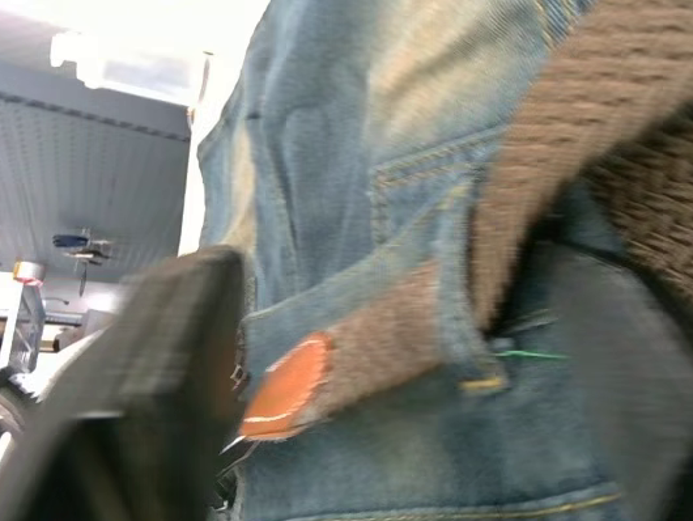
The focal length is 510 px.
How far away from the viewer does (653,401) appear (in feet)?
0.212

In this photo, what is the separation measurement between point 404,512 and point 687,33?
121 mm

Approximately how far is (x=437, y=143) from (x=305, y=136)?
0.098m

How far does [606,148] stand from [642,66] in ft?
0.041

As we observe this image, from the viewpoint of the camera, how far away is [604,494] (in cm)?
8.9

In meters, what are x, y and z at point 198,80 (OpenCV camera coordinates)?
(-0.187, -0.227, 0.650)

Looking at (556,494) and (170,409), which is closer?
(170,409)

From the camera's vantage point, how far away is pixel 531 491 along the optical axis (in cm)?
10.2

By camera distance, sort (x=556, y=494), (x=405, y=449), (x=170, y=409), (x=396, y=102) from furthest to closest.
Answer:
1. (x=396, y=102)
2. (x=405, y=449)
3. (x=556, y=494)
4. (x=170, y=409)

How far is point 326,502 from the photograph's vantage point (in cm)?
16.3

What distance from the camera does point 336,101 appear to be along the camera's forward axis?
23.0cm

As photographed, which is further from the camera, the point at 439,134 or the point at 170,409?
the point at 439,134

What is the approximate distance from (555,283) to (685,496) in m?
0.038

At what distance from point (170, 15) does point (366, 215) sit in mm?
453

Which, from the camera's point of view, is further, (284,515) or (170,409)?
(284,515)

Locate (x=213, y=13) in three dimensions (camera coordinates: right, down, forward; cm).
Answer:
(-13.8, -25.5, 53.0)

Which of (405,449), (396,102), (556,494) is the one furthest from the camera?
(396,102)

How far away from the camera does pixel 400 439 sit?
0.136 metres

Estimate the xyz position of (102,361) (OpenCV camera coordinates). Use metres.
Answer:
(-0.030, 0.012, 0.064)

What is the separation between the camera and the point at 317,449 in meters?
0.168

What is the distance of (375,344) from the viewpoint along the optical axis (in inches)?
5.09

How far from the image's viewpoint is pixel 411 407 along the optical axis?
131 millimetres

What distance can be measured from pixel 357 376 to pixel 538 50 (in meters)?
0.094
